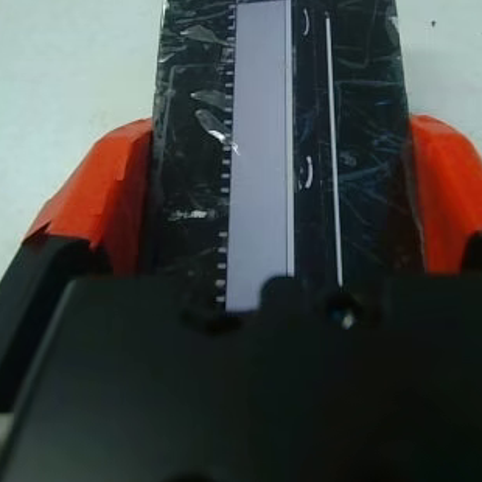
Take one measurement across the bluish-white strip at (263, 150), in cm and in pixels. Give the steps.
Physical span ≈ 1.4 cm
Opposite edges: (232, 150), (293, 150)
Apparent span = 293 - 232 = 61 px
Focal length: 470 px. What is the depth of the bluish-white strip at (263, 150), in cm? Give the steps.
Depth = focal length × physical span / apparent span = 470 × 1.4 / 61 = 10.8 cm
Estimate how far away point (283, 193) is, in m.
0.103
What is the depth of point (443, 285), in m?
0.058
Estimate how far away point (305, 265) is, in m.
0.097
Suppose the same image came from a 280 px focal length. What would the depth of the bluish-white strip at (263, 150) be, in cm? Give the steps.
Depth = focal length × physical span / apparent span = 280 × 1.4 / 61 = 6.4 cm
